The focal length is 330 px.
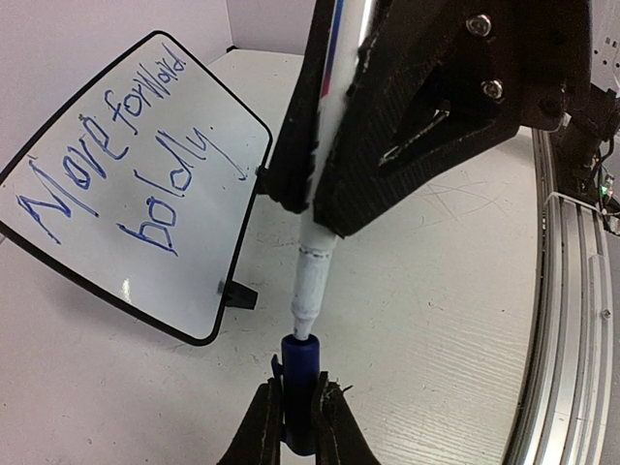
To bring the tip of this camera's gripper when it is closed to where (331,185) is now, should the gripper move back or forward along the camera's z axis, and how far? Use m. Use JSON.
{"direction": "back", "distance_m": 0.025}

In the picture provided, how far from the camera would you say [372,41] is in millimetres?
64

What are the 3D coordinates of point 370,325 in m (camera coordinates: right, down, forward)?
(0.063, 0.091, 0.290)

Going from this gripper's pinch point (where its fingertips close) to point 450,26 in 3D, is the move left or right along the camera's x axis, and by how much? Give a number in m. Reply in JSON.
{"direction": "right", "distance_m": 0.034}

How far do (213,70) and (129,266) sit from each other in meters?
0.600

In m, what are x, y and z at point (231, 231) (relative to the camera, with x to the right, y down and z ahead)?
(-0.069, 0.004, 0.319)

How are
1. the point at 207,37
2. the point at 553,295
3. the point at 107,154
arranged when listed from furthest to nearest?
1. the point at 207,37
2. the point at 553,295
3. the point at 107,154

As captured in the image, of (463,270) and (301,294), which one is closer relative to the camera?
(301,294)

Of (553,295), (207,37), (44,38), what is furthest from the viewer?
(207,37)

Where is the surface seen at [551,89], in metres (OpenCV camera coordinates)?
(0.079, -0.043, 0.077)

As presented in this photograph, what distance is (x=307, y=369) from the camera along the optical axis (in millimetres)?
85

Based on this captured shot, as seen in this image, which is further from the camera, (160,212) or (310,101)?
(160,212)

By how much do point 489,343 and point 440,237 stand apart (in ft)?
0.425

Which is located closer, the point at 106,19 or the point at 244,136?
the point at 244,136

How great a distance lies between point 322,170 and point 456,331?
270mm

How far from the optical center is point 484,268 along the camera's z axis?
316 mm

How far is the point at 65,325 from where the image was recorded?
0.299 metres

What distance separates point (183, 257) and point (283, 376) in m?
0.201

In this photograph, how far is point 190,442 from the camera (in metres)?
0.228

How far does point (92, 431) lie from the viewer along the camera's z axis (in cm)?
22.7

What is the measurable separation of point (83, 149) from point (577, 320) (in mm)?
486

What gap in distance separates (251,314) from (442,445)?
0.210 metres

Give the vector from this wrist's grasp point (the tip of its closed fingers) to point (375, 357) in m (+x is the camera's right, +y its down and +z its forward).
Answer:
(0.064, 0.063, 0.176)

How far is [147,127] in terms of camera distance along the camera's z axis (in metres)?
0.273

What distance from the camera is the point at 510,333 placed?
10.51 inches

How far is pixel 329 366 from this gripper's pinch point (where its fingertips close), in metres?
0.189

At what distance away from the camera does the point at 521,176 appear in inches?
15.82
